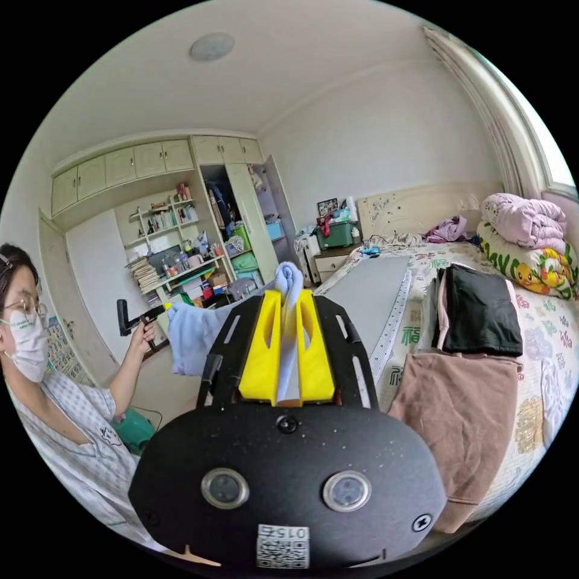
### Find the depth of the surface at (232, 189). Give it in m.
2.31 meters

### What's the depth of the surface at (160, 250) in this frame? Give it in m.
2.11 meters

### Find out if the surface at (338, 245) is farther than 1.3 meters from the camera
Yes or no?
yes

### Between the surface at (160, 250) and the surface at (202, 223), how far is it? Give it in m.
0.79 meters

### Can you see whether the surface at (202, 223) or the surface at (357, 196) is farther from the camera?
the surface at (202, 223)

